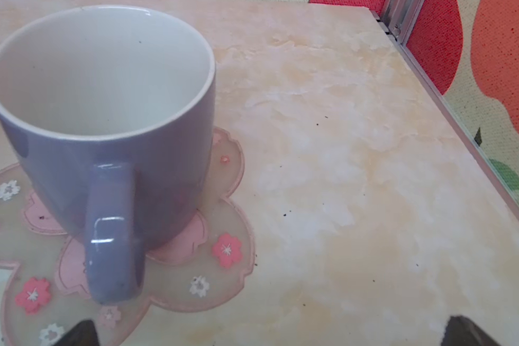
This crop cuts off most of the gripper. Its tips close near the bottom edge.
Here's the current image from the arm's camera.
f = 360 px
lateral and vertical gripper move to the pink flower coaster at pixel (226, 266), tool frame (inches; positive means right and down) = -0.9, 2.1
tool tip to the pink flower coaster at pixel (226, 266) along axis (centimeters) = 7.9
